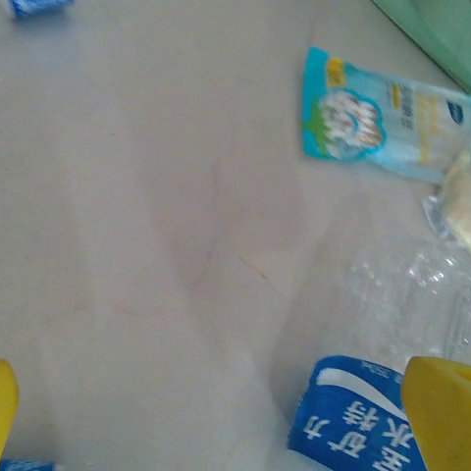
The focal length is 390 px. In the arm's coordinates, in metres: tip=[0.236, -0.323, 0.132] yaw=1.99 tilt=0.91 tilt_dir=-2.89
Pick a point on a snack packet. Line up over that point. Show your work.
Snack packet: at (378, 123)
Where the gripper would land: (160, 399)
Gap right in the picture: about 0.150 m
Gap up in the picture: about 0.186 m
Picture right, in the arm's axes = (cos(yaw), sin(yaw)) = (cos(1.99), sin(1.99)) = (-0.407, 0.913)
Picture up, in the arm's axes = (-sin(yaw), cos(yaw)) = (-0.913, -0.407)
Move = gap right * picture right + gap up * picture up = 0.150 * (-0.407, 0.913) + 0.186 * (-0.913, -0.407) = (-0.231, 0.061) m
New position = tip + move = (0.236, -0.323) + (-0.231, 0.061) = (0.005, -0.262) m
Distance to move = sqrt((-0.231)^2 + 0.061^2) = 0.239 m
Lined up already (within 0.02 m)? 0.239 >= 0.02, so no
